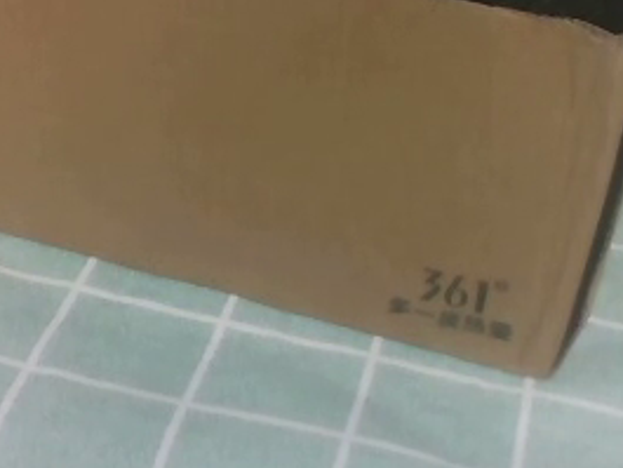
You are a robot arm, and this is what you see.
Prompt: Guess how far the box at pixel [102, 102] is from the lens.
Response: 16.2 inches.

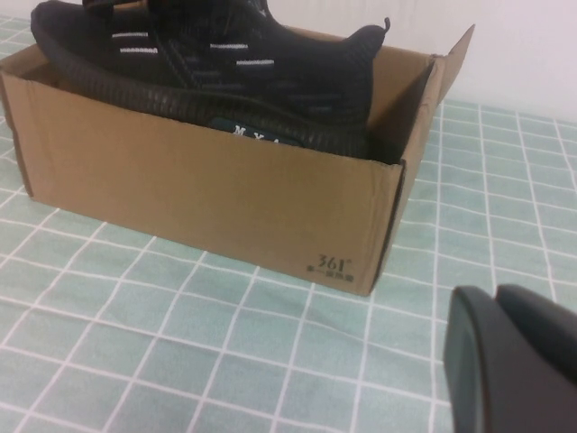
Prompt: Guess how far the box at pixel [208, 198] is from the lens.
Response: 16.4 inches.

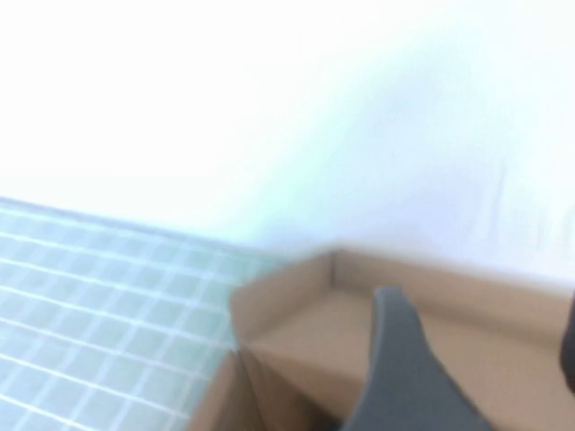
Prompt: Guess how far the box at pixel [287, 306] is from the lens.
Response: 18.4 inches.

